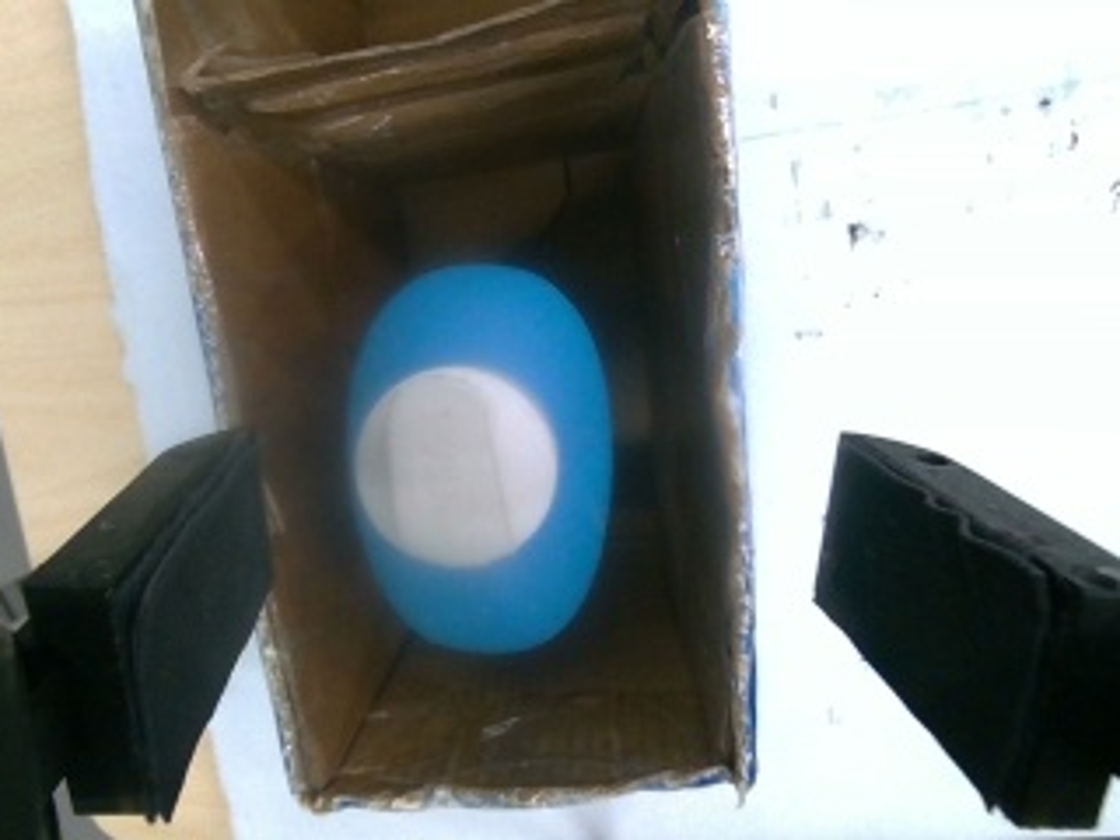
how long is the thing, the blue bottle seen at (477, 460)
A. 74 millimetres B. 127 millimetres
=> A.
